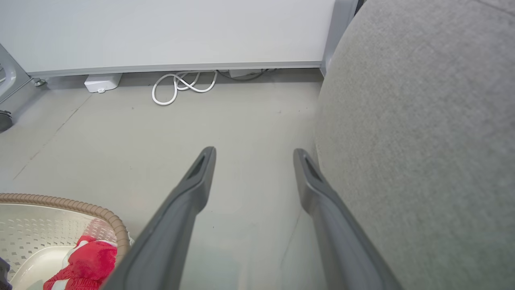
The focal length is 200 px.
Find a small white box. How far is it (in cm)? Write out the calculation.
Pixel: (102, 82)
Edge pixels: (84, 84), (118, 82)
Size in pixels = √((118 − 84)² + (84 − 82)²) = 34 px
Actual size ≈ 10.2 cm
Distance = focal length × actual size / size in pixels = 200 × 10.2 / 34 = 60.0 cm
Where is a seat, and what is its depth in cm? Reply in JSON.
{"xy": [422, 141], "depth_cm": 10.5}
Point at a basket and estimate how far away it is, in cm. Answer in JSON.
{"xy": [80, 207], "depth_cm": 21.1}
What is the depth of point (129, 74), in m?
0.697
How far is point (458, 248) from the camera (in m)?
0.080
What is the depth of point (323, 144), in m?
0.264
